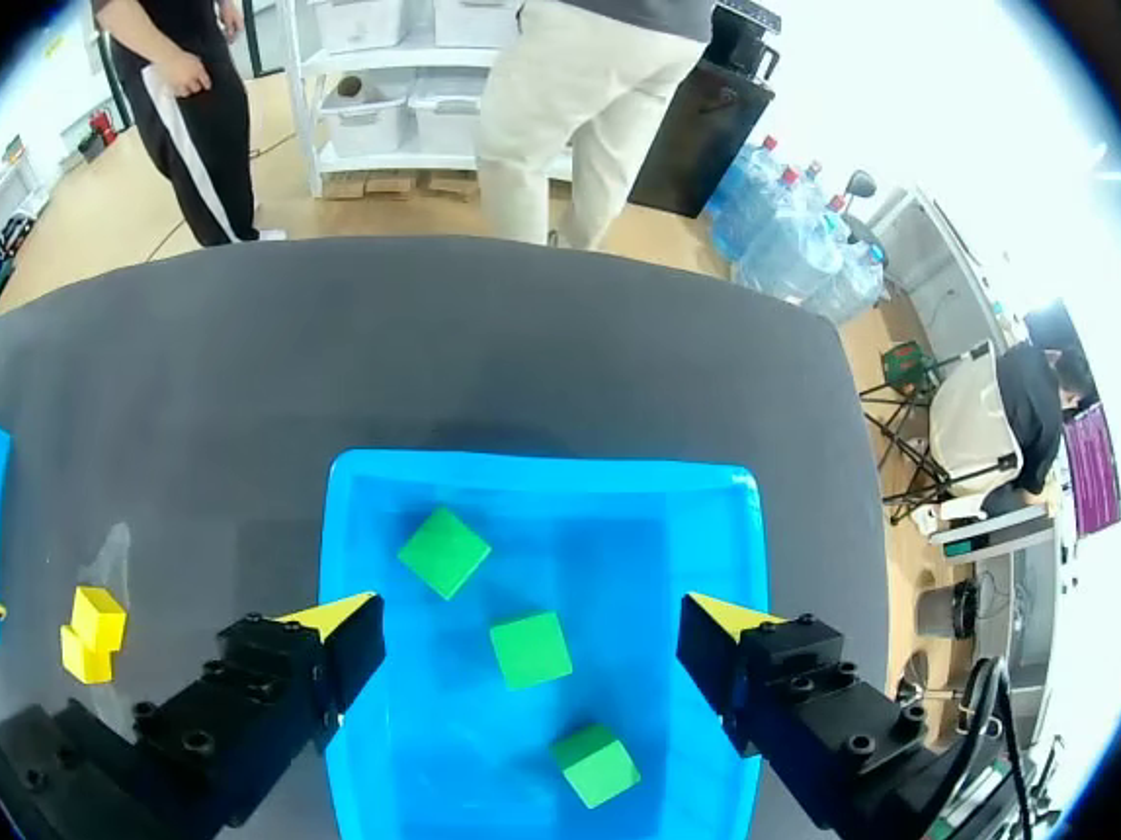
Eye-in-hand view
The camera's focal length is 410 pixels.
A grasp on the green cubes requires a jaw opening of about 3.0 cm.
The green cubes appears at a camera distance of 16.9 cm.
